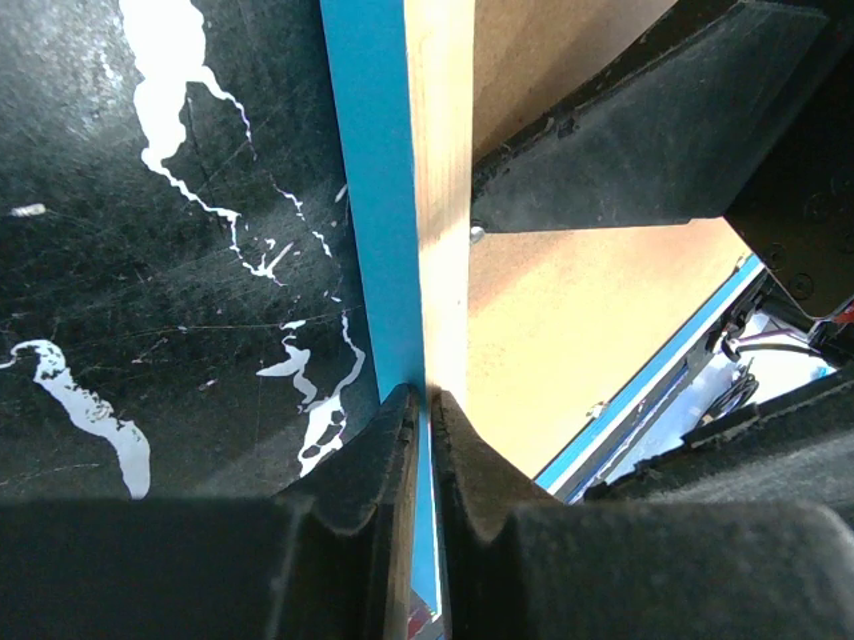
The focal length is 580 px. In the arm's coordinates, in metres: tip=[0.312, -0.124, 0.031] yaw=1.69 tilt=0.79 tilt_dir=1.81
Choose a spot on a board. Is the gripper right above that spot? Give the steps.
Board: pixel (124, 346)
Spot straight below the gripper: (381, 361)
Offset right in the picture ≈ -0.054 m
Offset up in the picture ≈ 0.047 m
Picture right, in the arm's axes = (cos(yaw), sin(yaw)) = (cos(1.69), sin(1.69)) = (-0.119, 0.993)
Picture up, in the arm's axes = (-sin(yaw), cos(yaw)) = (-0.993, -0.119)
Move = offset right * picture right + offset up * picture up = -0.054 * (-0.119, 0.993) + 0.047 * (-0.993, -0.119) = (-0.040, -0.059) m
Target = tip + move = (0.312, -0.124) + (-0.040, -0.059) = (0.272, -0.183) m
Length of the move = sqrt((-0.040)^2 + (-0.059)^2) = 0.071 m
Lined up (within 0.02 m)? 0.071 >= 0.02, so no
